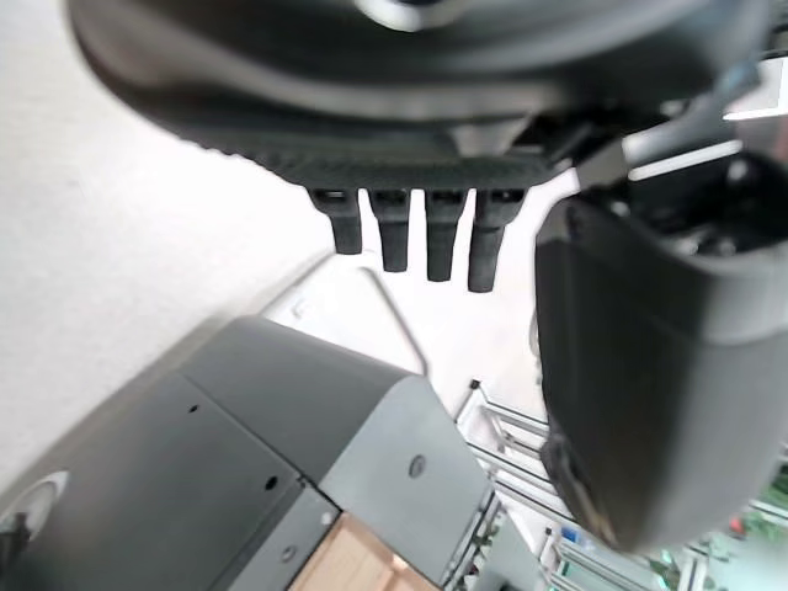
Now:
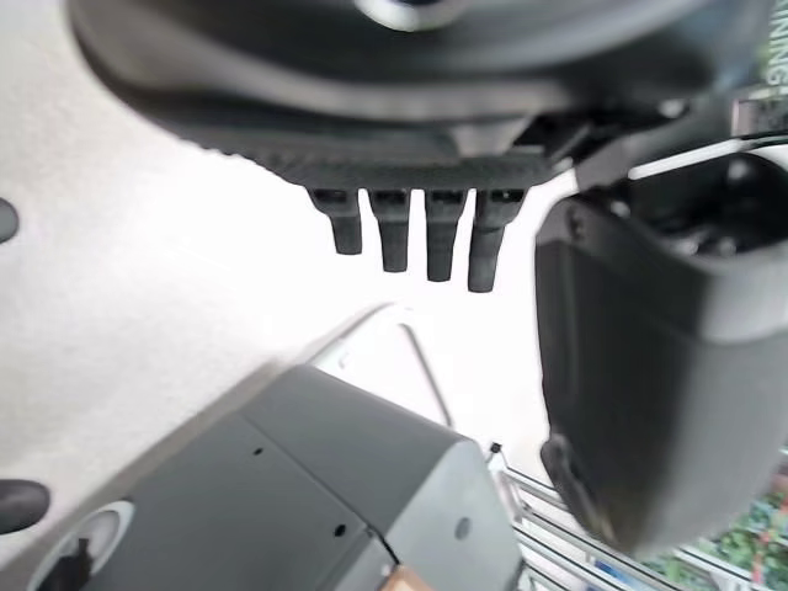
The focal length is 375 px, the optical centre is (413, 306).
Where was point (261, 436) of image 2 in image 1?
[198, 392]
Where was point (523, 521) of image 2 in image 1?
[506, 450]
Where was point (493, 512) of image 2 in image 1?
[452, 446]
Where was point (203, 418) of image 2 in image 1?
[145, 379]
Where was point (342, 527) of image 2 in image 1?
[274, 479]
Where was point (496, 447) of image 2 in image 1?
[475, 383]
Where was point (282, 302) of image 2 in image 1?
[218, 248]
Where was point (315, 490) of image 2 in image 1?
[250, 443]
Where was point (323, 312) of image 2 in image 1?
[269, 257]
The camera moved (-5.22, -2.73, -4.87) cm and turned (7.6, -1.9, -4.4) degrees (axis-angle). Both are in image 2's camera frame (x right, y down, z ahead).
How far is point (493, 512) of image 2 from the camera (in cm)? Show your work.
Same point in image 1: (452, 446)
Lens distortion: small
Without the rotation = (452, 446) rotated by (-7.6, 1.9, 4.4) degrees = (454, 510)
Parallax in x = 454 − 493 = -39 px
Pixels from centre = 454 − 413 = 41 px
Depth = (focal length × move right − pixels from centre × move ahead) / parallax = (375 × (-5.22) − 41 × (-4.87)) / (-39) = (-1957.5 − (-199.67)) / (-39) = -1757.83 / (-39) = 45.1 cm
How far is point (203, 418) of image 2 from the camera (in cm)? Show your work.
Same point in image 1: (145, 379)
Lens distortion: small
Without the rotation = (145, 379) rotated by (-7.6, 1.9, 4.4) degrees = (149, 409)
Parallax in x = 149 − 203 = -54 px
Pixels from centre = 149 − 413 = -264 px
Depth = (focal length × move right − pixels from centre × move ahead) / parallax = (375 × (-5.22) − (-264) × (-4.87)) / (-54) = (-1957.5 − 1285.68) / (-54) = -3243.18 / (-54) = 60.1 cm
